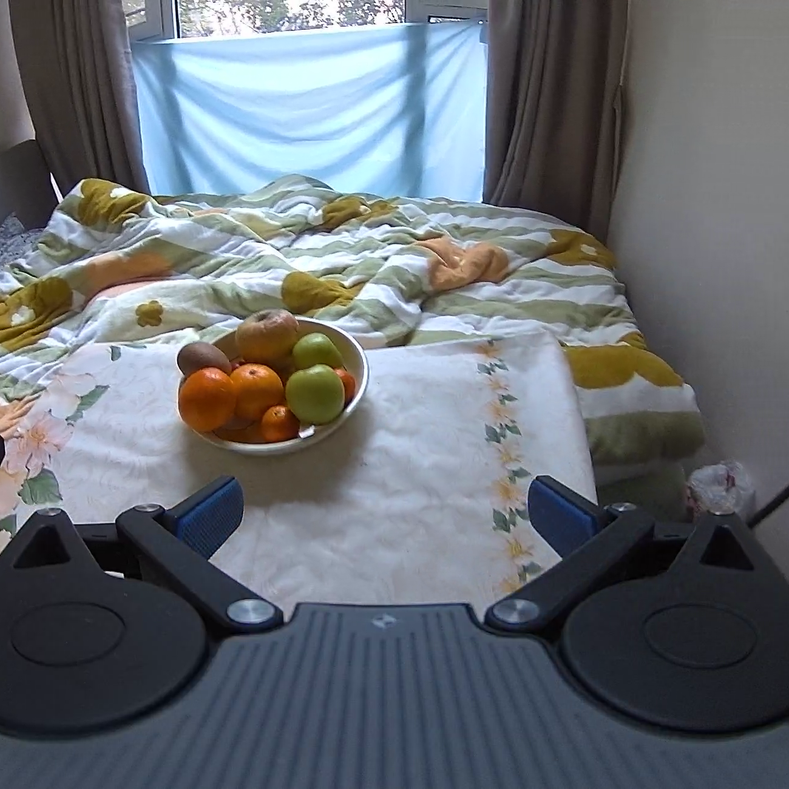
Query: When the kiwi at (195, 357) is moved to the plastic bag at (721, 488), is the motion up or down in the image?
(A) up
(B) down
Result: B
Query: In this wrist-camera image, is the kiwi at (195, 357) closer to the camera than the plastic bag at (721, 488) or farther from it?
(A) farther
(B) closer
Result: B
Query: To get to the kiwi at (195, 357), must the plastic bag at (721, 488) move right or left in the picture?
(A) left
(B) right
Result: A
